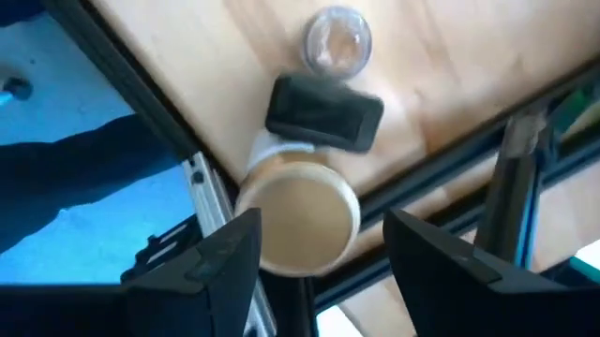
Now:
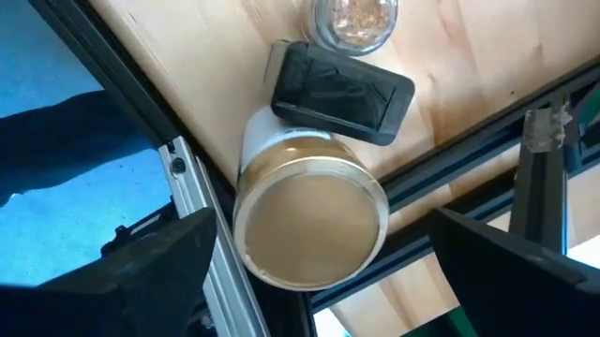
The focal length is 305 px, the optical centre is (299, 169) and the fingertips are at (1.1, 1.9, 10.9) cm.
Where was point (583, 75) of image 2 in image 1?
[562, 85]
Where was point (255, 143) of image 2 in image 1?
[255, 156]
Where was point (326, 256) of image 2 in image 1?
[311, 243]
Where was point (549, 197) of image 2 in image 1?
[515, 196]
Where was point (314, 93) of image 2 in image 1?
[299, 114]
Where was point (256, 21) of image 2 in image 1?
[258, 55]
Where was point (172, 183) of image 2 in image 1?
[193, 193]
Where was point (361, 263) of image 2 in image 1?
[341, 251]
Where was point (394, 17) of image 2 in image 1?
[367, 50]
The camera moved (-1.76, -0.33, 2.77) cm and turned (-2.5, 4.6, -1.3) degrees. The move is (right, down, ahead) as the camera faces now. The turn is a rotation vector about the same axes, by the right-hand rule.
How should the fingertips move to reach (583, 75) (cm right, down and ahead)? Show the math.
In image 1: (562, 85)
Lens distortion: small
Without the rotation = (562, 85) rotated by (2.5, -4.6, 1.3) degrees = (527, 82)
Disparity in x = 527 - 583 = -56 px
Pixels from centre = 527 - 299 = 228 px
Depth = (focal length * move right - pixels from centre * move ahead) / disparity = (305 * (-1.76) - 228 * 2.77) / (-56) = (-536.8 - 631.56) / (-56) = -1168.36 / (-56) = 20.9 cm
Right of the camera ~ 19.7 cm
Down from the camera ~ -6.5 cm
Offset = (right, down, depth) - fingertips = (19.7, -6.5, 20.9) - (1.1, 1.9, 10.9) = (18.6, -8.4, 10.0) cm
Between the fingers? no
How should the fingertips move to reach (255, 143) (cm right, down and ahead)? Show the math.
In image 1: (255, 156)
Lens distortion: small
Without the rotation = (255, 156) rotated by (2.5, -4.6, 1.3) degrees = (230, 141)
Disparity in x = 230 - 255 = -25 px
Pixels from centre = 230 - 299 = -69 px
Depth = (focal length * move right - pixels from centre * move ahead) / disparity = (305 * (-1.76) - (-69) * 2.77) / (-25) = (-536.8 - (-191.13)) / (-25) = -345.67 / (-25) = 13.8 cm
Right of the camera = (x - centre x) * depth / focal length = (255 - 299) * 13.8 / 305 = -2.0 cm
Down from the camera = (y - centre y) * depth / focal length = (143 - 169) * 13.8 / 305 = -1.2 cm
Offset = (right, down, depth) - fingertips = (-2.0, -1.2, 13.8) - (1.1, 1.9, 10.9) = (-3.1, -3.1, 2.9) cm
Between the fingers? no
